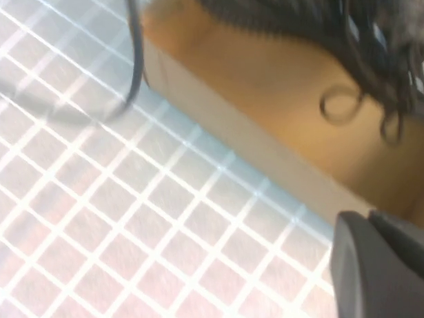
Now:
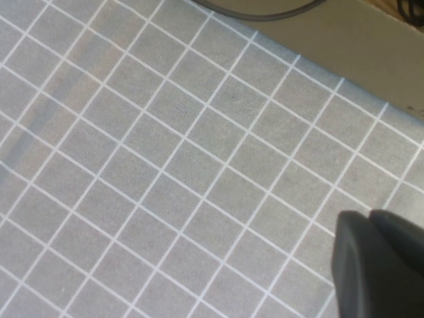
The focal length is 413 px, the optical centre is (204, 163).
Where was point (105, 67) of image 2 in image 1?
[110, 158]
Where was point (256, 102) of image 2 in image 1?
[245, 197]
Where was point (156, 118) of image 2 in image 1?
[153, 207]
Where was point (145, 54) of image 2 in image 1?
[147, 148]
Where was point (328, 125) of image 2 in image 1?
[310, 222]
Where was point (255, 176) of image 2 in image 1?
[242, 267]
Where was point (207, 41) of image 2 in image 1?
[203, 138]
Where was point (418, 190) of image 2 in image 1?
hidden
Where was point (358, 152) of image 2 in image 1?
hidden
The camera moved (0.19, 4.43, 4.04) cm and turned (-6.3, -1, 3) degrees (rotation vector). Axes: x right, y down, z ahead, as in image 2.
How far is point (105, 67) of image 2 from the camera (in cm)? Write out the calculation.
In image 1: (110, 158)
Lens distortion: small
Corrected for the turn = (110, 158) rotated by (6.3, 1, -3) degrees = (116, 117)
Shift in y = 117 - 67 = 50 px
Pixels from centre = 117 - 163 = -46 px
Depth = (focal length * move down - pixels from centre * move ahead) / shift = (413 * 4.43 - (-46) * 4.04) / 50 = (1829.59 - (-185.84)) / 50 = 2015.43 / 50 = 40.3 cm
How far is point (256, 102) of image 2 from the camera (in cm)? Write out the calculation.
In image 1: (245, 197)
Lens distortion: small
Corrected for the turn = (245, 197) rotated by (6.3, 1, -3) degrees = (253, 149)
Shift in y = 149 - 102 = 47 px
Pixels from centre = 149 - 163 = -14 px
Depth = (focal length * move down - pixels from centre * move ahead) / shift = (413 * 4.43 - (-14) * 4.04) / 47 = (1829.59 - (-56.56)) / 47 = 1886.15 / 47 = 40.1 cm
